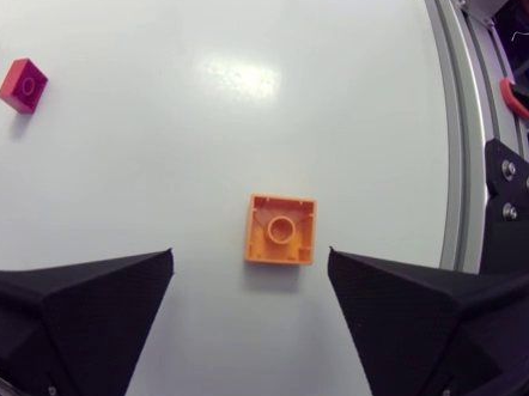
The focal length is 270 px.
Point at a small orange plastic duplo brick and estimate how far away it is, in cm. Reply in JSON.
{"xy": [280, 217], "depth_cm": 12.7}
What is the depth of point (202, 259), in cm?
14.2
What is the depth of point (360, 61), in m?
0.176
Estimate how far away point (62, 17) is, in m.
0.174
